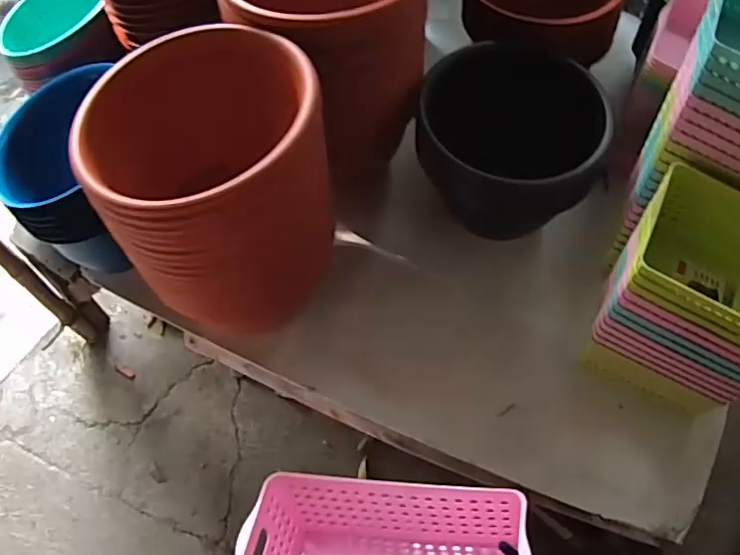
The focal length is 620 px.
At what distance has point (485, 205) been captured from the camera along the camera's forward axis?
0.916 m

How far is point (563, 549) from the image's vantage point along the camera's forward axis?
1.266m

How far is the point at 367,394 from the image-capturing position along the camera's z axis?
0.994 m

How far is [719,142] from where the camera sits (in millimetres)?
684

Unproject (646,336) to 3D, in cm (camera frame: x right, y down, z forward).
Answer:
(38.3, 7.9, 78.9)

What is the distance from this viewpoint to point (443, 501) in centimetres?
58.9

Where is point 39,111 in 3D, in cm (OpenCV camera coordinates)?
(-58.4, -29.5, 93.7)

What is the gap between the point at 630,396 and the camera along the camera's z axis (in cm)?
94.3

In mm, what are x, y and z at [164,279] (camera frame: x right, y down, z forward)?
(-291, -1, 832)

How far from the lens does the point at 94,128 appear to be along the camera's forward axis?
32.12 inches

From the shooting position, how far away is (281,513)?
0.634m

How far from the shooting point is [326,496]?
62.9 centimetres

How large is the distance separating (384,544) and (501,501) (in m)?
0.147
